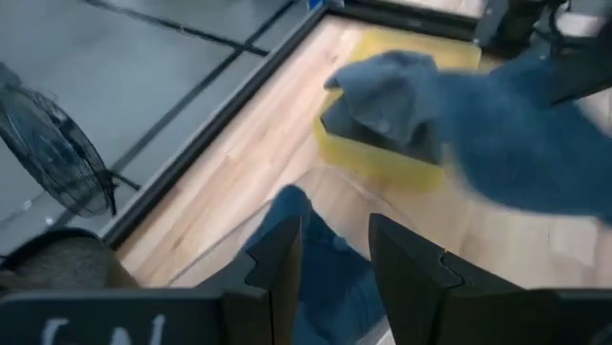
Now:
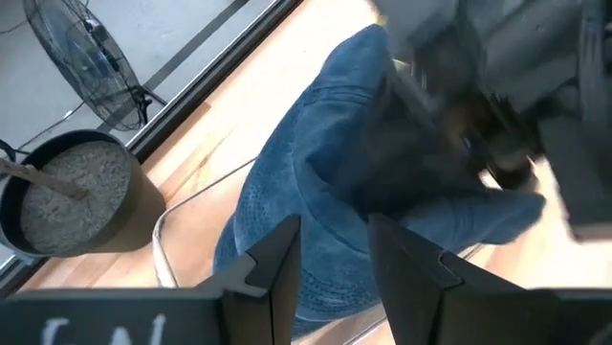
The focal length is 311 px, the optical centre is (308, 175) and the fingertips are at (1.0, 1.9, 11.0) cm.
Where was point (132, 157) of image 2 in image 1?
[107, 248]
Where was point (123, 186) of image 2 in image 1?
[100, 280]
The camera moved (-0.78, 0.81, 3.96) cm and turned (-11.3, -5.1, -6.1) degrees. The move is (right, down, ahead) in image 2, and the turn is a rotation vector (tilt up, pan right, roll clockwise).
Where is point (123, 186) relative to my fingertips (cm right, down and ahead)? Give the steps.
In image 1: (100, 280)
Lens distortion: small, but the shift is too small to rely on once the turn is undone
Depth ≈ 28.2 cm
Right of the camera = (x − centre x) × depth ÷ focal length = (123 − 308) × 28.2 ÷ 311 = -16.8 cm
Down from the camera = (y − centre y) × depth ÷ focal length = (186 − 175) × 28.2 ÷ 311 = 1.0 cm
Offset = (right, down, depth) − fingertips = (-16.8, 1.0, 28.2) − (1.0, 1.9, 11.0) = (-17.8, -0.9, 17.2) cm
Between the fingers? no
